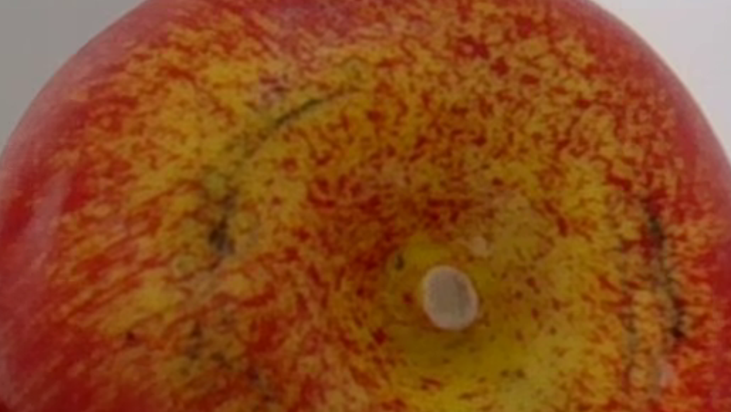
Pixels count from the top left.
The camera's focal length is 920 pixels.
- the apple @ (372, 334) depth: 7 cm
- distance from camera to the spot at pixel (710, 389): 7 cm
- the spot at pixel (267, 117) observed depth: 7 cm
